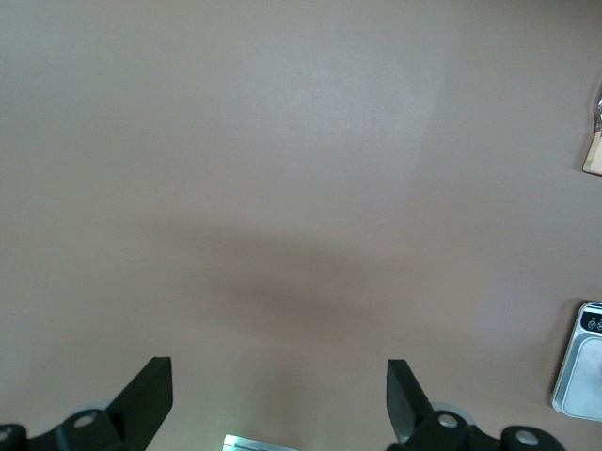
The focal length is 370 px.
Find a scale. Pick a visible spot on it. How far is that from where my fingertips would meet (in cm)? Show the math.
Where the fingertips would meet: pixel (281, 367), depth ≈ 16.4 cm
Scale: pixel (583, 376), depth ≈ 58.8 cm
Ahead = object depth − fingertip depth = 58.8 − 16.4 = 42.4 cm
Right of the fingertips ≈ 46.5 cm
Down from the fingertips ≈ 17.6 cm
Distance = √(ahead² + right² + down²) = √(42.4² + 46.5² + 17.6²) = 65.3 cm
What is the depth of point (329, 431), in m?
0.656
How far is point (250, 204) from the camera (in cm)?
58.0
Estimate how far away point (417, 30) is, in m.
0.525
